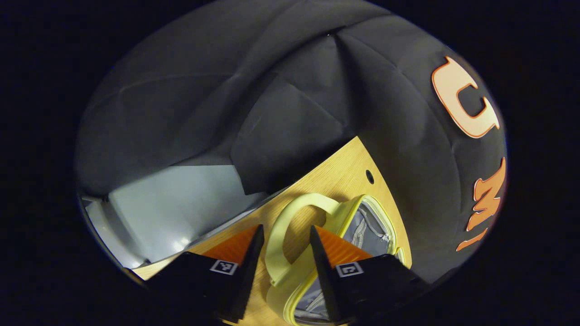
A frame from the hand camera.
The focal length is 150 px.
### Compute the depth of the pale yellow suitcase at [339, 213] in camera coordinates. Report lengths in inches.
7.2in.

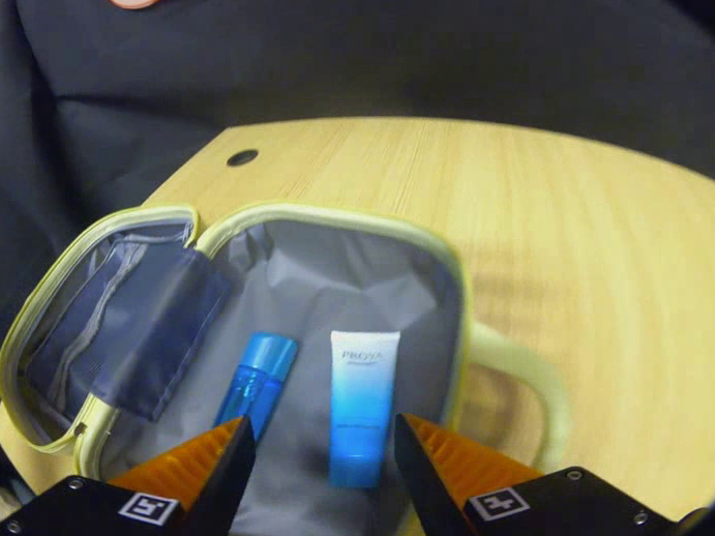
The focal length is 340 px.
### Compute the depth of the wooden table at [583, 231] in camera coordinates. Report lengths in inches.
11.4in.

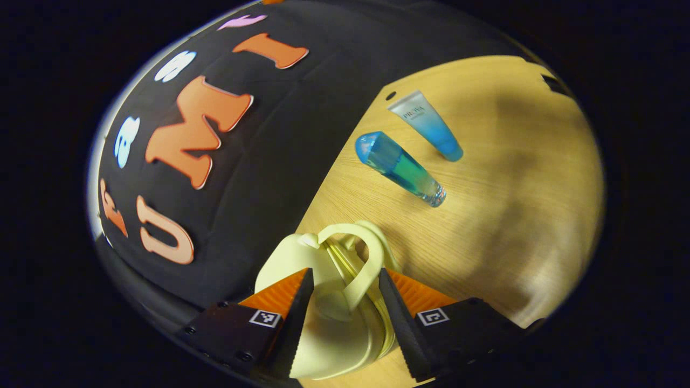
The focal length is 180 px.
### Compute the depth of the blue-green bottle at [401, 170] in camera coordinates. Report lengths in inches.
5.6in.

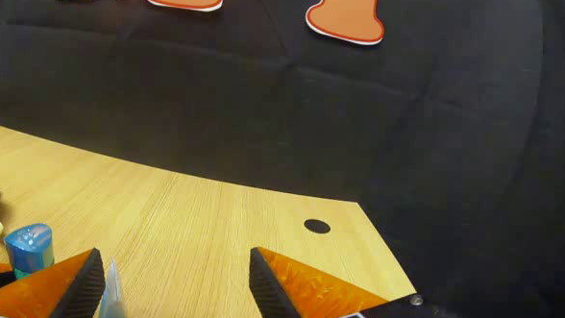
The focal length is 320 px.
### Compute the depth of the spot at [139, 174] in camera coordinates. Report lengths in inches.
24.1in.

